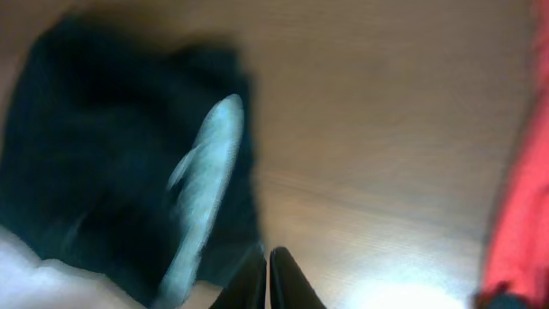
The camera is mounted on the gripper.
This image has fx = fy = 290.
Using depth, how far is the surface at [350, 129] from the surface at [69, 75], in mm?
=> 336 millimetres
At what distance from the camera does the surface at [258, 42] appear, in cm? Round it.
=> 32 centimetres
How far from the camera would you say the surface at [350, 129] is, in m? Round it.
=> 0.31 metres
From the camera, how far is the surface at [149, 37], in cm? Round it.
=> 33 centimetres
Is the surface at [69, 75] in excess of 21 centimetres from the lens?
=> Yes
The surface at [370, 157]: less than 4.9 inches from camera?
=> No
